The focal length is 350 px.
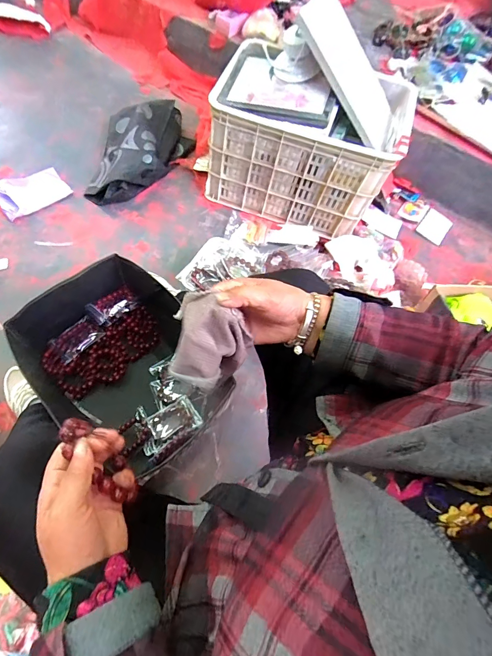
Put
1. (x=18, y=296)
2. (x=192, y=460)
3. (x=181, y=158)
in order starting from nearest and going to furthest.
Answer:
1. (x=192, y=460)
2. (x=18, y=296)
3. (x=181, y=158)

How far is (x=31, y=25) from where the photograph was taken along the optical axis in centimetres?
148.7

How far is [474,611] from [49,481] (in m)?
0.283

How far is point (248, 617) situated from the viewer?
20.7cm

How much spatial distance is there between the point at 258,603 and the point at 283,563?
1.05 inches

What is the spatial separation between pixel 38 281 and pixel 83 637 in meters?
0.898

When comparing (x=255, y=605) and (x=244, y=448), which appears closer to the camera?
(x=255, y=605)

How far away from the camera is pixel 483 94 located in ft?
4.244

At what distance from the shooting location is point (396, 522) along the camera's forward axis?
0.615ft

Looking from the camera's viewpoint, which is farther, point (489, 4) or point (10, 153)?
point (489, 4)

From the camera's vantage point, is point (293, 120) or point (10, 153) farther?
point (10, 153)

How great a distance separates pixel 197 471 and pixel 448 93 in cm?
143.2

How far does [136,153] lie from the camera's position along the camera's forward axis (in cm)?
104.9

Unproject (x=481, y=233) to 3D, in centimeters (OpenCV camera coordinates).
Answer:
(74.9, -30.3, 125.0)

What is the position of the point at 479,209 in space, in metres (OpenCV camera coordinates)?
(0.732, -0.375, 1.233)

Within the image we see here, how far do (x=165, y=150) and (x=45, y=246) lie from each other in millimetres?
526

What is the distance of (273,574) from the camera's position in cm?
21.8

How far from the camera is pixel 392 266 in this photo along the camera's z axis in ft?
3.573

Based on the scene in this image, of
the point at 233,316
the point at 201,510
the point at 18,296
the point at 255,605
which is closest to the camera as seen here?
the point at 255,605

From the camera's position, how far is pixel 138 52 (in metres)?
1.512

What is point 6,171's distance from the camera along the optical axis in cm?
107.8

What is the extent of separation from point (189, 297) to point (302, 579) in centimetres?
26.3

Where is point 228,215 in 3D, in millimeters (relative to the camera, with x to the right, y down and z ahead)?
(-73, -360, 1140)
